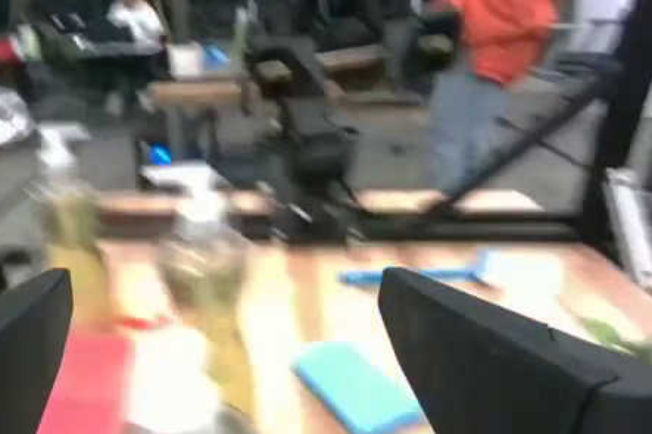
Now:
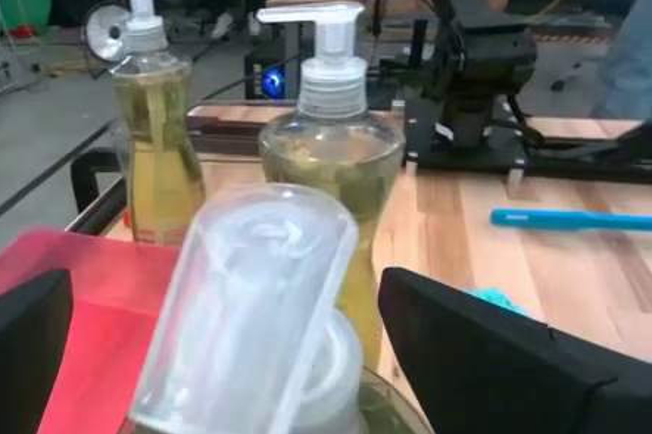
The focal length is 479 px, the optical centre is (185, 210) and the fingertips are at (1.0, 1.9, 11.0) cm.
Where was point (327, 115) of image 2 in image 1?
[198, 237]
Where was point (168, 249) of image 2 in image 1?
[88, 336]
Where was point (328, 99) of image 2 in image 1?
[197, 229]
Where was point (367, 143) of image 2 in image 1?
[226, 253]
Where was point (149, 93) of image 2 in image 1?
[61, 211]
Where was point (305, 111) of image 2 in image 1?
[181, 235]
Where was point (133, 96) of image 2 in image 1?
[49, 213]
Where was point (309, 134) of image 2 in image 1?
[186, 251]
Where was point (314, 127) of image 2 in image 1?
[190, 245]
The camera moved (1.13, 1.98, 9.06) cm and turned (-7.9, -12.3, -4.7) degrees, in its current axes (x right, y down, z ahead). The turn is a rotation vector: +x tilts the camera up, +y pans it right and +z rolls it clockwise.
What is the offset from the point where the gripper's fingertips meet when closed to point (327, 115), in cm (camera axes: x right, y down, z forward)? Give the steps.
Match in image 1: (198, 237)
Lens distortion: small
With the camera's turn undone = (198, 237) rotated by (7.9, 12.3, 4.7) degrees = (304, 176)
Disparity in y = 176 − 115 = 61 px
Pixels from centre = 176 − 210 = -34 px
Depth = (focal length × move down − pixels from centre × move ahead) / disparity = (479 × 1.98 − (-34) × 9.06) / 61 = (948.42 − (-308.04)) / 61 = 1256.46 / 61 = 20.6 cm
Right of the camera = (x − centre x) × depth / focal length = (327 − 185) × 20.6 / 479 = 6.1 cm
Down from the camera = (y − centre y) × depth / focal length = (115 − 210) × 20.6 / 479 = -4.1 cm
From the fingertips = (right, down, depth) − fingertips = (6.1, -4.1, 20.6) − (1.0, 1.9, 11.0) = (5.1, -6.0, 9.6) cm
Would the fingertips close on that exact spot? no
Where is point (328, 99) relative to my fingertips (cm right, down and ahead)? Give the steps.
Match in image 1: (197, 229)
Lens distortion: small
With the camera's turn undone = (197, 229) rotated by (7.9, 12.3, 4.7) degrees = (303, 167)
Disparity in y = 167 − 99 = 68 px
Pixels from centre = 167 − 210 = -43 px
Depth = (focal length × move down − pixels from centre × move ahead) / disparity = (479 × 1.98 − (-43) × 9.06) / 68 = (948.42 − (-389.58)) / 68 = 1338 / 68 = 19.7 cm
Right of the camera = (x − centre x) × depth / focal length = (328 − 185) × 19.7 / 479 = 5.9 cm
Down from the camera = (y − centre y) × depth / focal length = (99 − 210) × 19.7 / 479 = -4.6 cm
From the fingertips = (right, down, depth) − fingertips = (5.9, -4.6, 19.7) − (1.0, 1.9, 11.0) = (4.9, -6.5, 8.7) cm
Would the fingertips close on that exact spot? no
